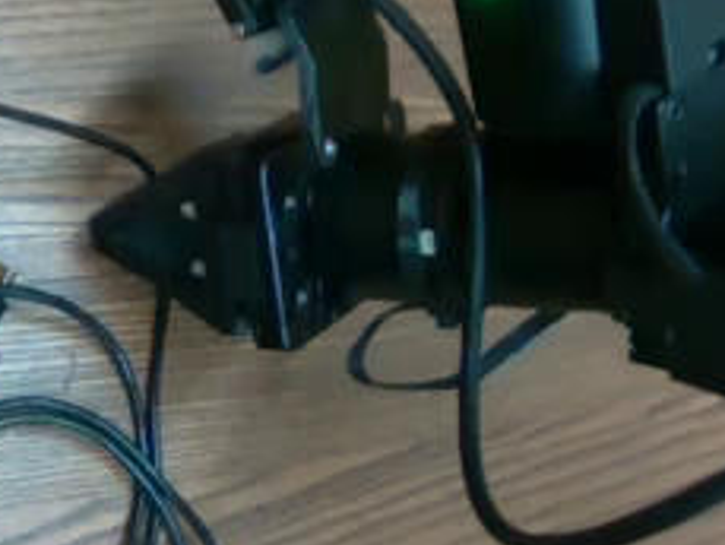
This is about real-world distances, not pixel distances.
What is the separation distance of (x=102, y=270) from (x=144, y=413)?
0.061 m

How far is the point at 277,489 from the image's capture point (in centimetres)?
44.0

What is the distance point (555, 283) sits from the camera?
311 mm

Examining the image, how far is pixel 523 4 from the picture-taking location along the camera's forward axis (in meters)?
0.279

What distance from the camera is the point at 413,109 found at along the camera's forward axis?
1.701ft

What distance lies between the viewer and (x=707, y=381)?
266 mm

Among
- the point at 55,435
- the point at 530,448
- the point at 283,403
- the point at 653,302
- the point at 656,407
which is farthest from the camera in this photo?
the point at 656,407

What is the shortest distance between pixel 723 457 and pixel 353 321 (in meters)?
0.236

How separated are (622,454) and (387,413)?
0.141m

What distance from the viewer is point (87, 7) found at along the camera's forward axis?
43.4 cm

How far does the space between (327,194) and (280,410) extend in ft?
0.459

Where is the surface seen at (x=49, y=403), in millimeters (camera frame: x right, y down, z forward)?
(-122, 51, 386)

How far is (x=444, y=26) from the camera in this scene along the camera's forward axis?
0.539 meters

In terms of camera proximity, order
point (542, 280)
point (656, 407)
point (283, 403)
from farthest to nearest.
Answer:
1. point (656, 407)
2. point (283, 403)
3. point (542, 280)

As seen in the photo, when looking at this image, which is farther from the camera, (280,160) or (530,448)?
(530,448)

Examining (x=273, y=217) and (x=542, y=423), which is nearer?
(x=273, y=217)

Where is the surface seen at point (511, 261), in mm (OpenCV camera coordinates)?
(41, -2, 314)

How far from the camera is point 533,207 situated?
1.005ft

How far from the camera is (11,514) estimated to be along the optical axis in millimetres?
375

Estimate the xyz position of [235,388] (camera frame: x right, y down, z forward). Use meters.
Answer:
(-0.055, 0.050, 0.438)

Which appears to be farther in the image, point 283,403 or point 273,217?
point 283,403

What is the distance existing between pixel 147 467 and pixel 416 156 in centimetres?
16.9
